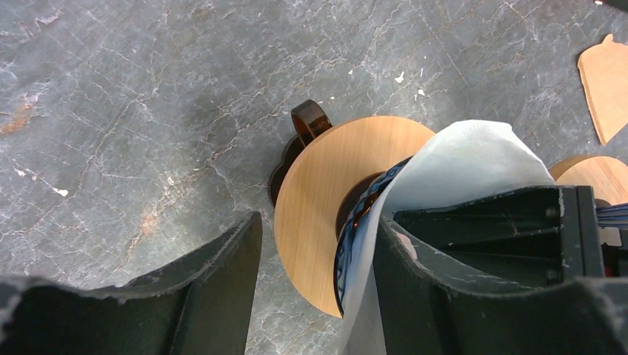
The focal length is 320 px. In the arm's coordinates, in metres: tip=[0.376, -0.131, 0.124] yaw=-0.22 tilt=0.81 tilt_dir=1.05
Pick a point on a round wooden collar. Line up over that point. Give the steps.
Round wooden collar: at (326, 192)
Spot straight below the gripper: (303, 209)
Error right in the image ~ 0.013 m
Error up in the image ~ 0.008 m
Image right, in the arm's axes = (cos(yaw), sin(yaw)) = (cos(-0.22), sin(-0.22)) = (0.976, -0.218)
Image up, in the arm's axes = (-sin(yaw), cos(yaw)) = (0.218, 0.976)
Move = error right * image right + error up * image up = 0.013 * (0.976, -0.218) + 0.008 * (0.218, 0.976) = (0.014, 0.005) m
Goal = tip + move = (0.376, -0.131) + (0.014, 0.005) = (0.390, -0.126) m
Distance to move = sqrt(0.014**2 + 0.005**2) = 0.015 m
Lined up already (within 0.02 m)? 0.015 < 0.02, so yes
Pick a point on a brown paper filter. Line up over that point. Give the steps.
Brown paper filter: at (603, 89)
Spot straight below the gripper: (303, 209)
Error right in the image ~ 0.373 m
Error up in the image ~ 0.091 m
Image right, in the arm's axes = (cos(yaw), sin(yaw)) = (cos(-0.22), sin(-0.22)) = (0.976, -0.218)
Image up, in the arm's axes = (-sin(yaw), cos(yaw)) = (0.218, 0.976)
Move = error right * image right + error up * image up = 0.373 * (0.976, -0.218) + 0.091 * (0.218, 0.976) = (0.384, 0.008) m
Goal = tip + move = (0.376, -0.131) + (0.384, 0.008) = (0.760, -0.123) m
Distance to move = sqrt(0.384**2 + 0.008**2) = 0.384 m
Lined up already (within 0.02 m)? 0.384 >= 0.02, so no
